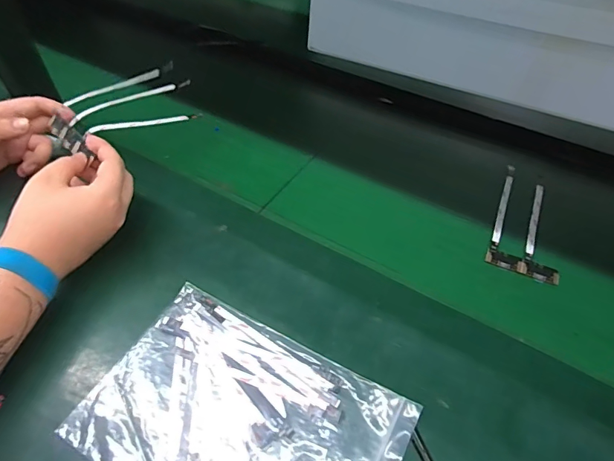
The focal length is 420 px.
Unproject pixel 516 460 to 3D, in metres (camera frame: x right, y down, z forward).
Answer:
(0.164, 0.180, 0.328)

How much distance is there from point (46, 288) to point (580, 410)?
49.0 cm

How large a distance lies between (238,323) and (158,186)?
0.195 meters

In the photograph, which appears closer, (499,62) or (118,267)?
(118,267)

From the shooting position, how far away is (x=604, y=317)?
42.0 centimetres

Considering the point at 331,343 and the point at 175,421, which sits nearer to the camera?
the point at 175,421

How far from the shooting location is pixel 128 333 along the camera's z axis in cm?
38.9

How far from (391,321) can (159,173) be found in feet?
1.020

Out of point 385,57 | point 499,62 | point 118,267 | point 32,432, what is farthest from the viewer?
point 385,57

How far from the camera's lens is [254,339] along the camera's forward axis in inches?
15.11

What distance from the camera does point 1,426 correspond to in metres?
0.342

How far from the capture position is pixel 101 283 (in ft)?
1.394

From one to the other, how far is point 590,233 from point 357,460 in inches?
20.97

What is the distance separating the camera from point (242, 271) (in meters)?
0.435

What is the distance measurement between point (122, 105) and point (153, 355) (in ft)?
0.974

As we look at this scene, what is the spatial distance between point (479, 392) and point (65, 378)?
358 mm

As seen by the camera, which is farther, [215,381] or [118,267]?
[118,267]

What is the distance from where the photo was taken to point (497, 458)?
0.329 metres

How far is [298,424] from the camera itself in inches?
13.31

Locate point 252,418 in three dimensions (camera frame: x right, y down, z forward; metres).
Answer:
(-0.044, 0.153, 0.340)

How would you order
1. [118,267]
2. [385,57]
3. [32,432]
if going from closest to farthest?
1. [32,432]
2. [118,267]
3. [385,57]

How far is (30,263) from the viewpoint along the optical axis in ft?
1.223

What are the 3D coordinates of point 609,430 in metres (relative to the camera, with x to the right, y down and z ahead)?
(0.251, 0.166, 0.349)
